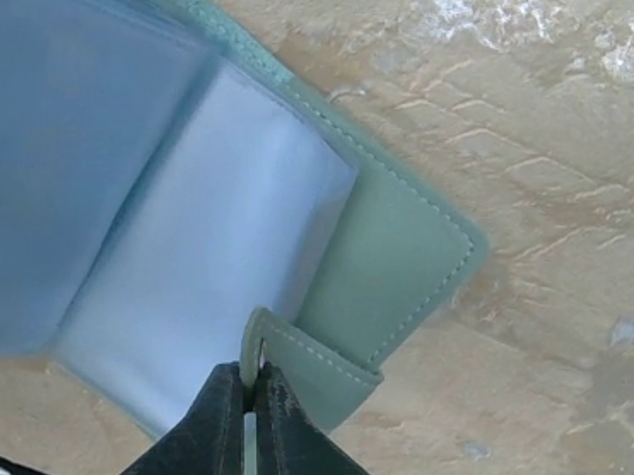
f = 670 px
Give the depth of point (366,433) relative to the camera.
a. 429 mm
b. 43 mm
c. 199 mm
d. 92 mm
c
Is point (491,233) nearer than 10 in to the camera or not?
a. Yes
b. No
a
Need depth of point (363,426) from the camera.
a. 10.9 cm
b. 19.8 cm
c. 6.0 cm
b
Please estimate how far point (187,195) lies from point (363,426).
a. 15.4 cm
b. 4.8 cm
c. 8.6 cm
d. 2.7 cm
c
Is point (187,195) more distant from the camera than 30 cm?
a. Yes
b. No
b
